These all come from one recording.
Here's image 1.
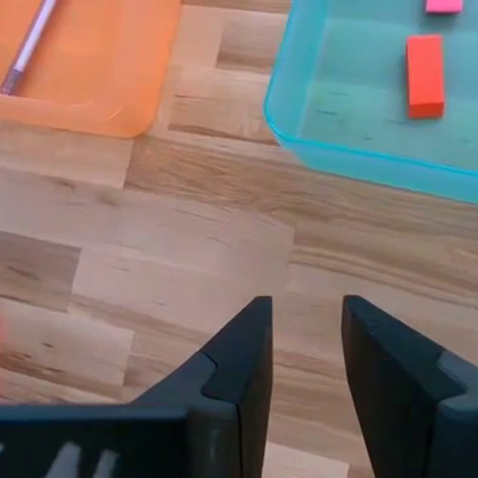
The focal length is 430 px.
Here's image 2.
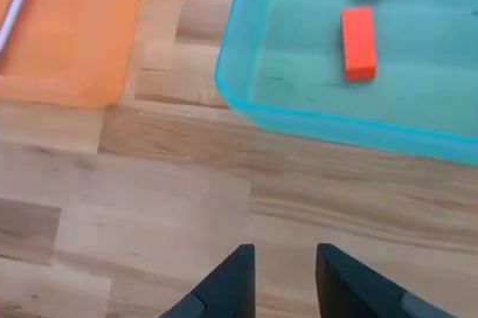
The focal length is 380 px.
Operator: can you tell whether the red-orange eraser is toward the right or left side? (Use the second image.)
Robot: right
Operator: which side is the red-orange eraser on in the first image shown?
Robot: right
